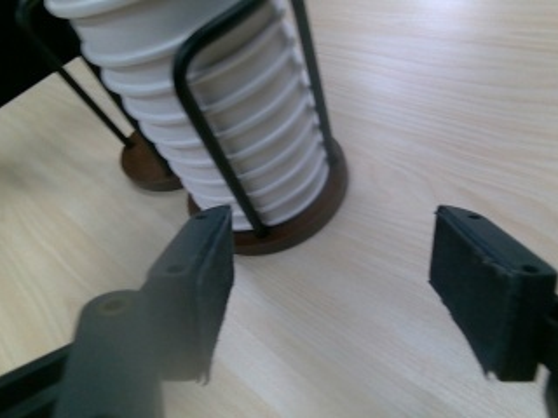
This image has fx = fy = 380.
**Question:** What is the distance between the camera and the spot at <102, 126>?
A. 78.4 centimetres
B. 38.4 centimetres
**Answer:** B

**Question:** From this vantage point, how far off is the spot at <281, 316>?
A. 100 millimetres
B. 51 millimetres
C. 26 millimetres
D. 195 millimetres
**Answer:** D

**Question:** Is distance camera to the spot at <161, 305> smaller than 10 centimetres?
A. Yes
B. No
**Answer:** A

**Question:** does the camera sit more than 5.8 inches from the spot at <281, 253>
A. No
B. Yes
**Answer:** B

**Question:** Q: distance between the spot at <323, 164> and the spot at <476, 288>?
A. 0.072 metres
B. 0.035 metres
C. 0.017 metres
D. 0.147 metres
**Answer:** D

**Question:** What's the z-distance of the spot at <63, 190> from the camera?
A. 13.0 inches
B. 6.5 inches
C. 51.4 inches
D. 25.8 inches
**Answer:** A

